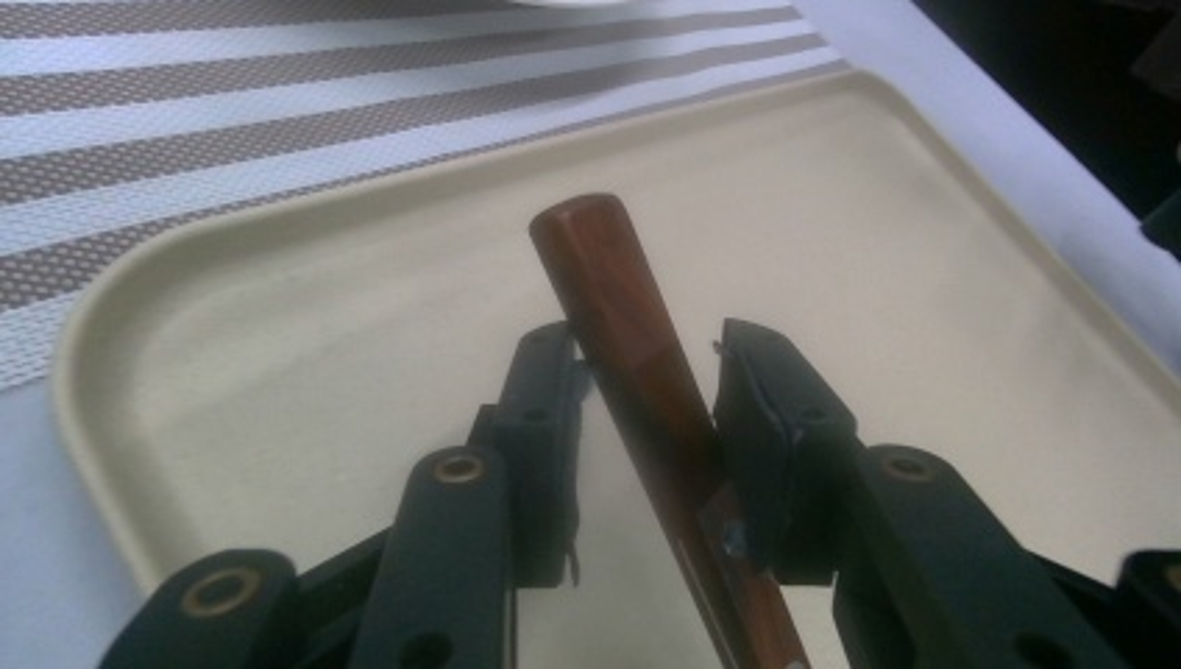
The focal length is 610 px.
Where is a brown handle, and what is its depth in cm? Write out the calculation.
Location: (583, 232)
Edges: (632, 456), (711, 422)
Size in pixels = sqrt((711 - 632)^2 + (456 - 422)^2) = 86 px
Physical size: about 1.3 cm
Depth = focal length * physical size / size in pixels = 610 * 1.3 / 86 = 9.2 cm
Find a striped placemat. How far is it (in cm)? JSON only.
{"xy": [193, 110], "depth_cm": 14.7}
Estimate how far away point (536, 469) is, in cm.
7.2
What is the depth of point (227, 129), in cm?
14.8
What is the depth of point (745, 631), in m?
0.09
